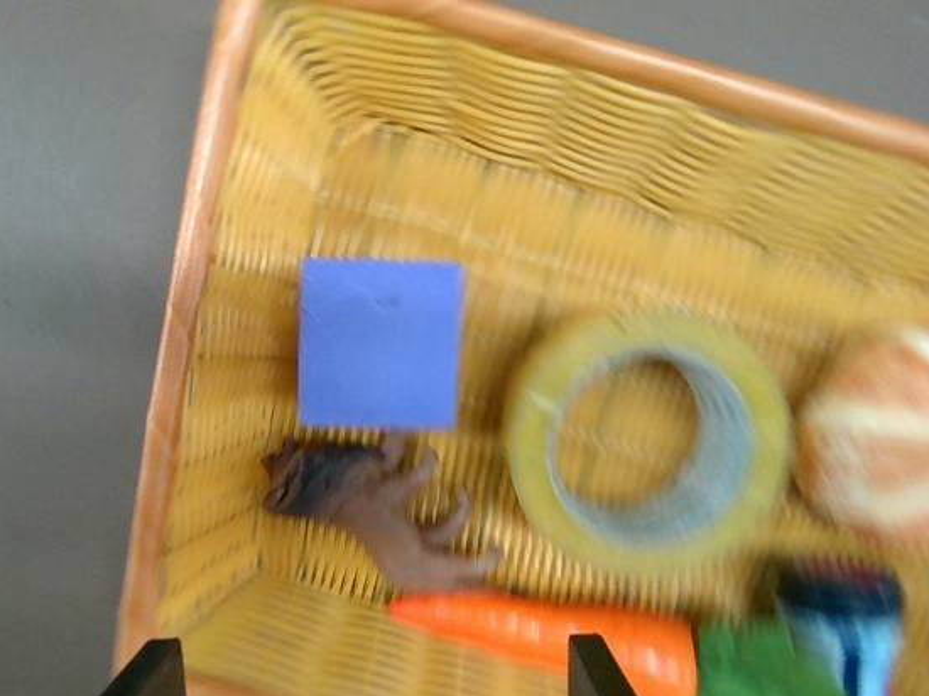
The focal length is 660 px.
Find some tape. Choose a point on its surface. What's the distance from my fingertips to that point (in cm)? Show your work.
Where the fingertips would meet: pixel (378, 646), depth ~ 16.4 cm
Tape: pixel (733, 473), depth ~ 26.6 cm
Forward = object depth - fingertip depth = 26.6 - 16.4 = 10.2 cm
Right of the fingertips ~ 13.9 cm
Down from the fingertips ~ -3.3 cm
Straight-line distance = sqrt(forward**2 + right**2 + down**2) = sqrt(10.2**2 + 13.9**2 + (-3.3)**2) = 17.6 cm
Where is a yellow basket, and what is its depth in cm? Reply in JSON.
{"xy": [595, 173], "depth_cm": 27.5}
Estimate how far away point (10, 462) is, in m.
0.32
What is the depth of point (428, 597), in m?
0.31
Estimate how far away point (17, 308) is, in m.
0.31
